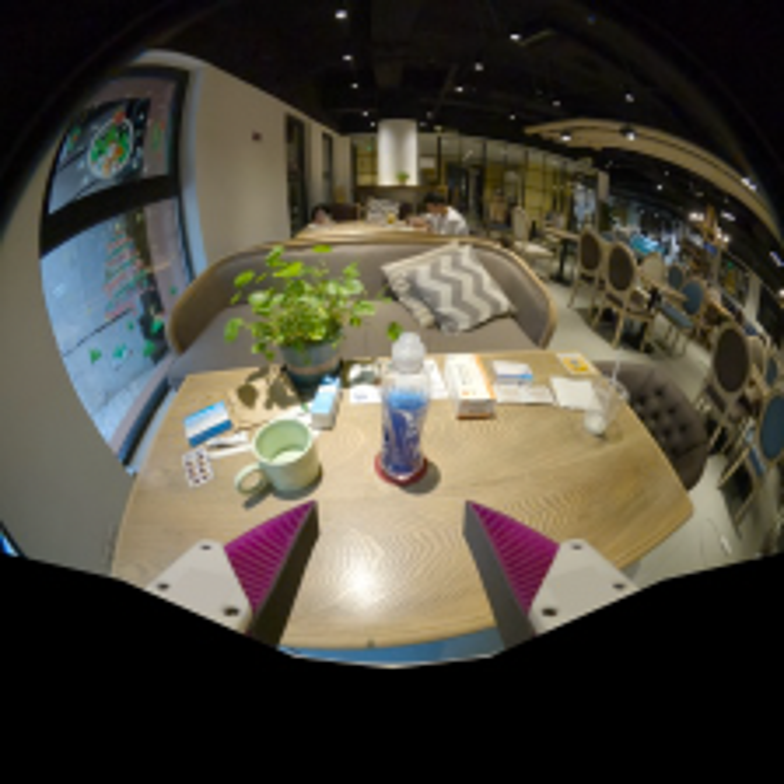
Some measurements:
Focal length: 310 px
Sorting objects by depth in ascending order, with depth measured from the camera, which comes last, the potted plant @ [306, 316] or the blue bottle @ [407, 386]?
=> the potted plant
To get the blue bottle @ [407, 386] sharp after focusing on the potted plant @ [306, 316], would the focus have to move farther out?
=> no
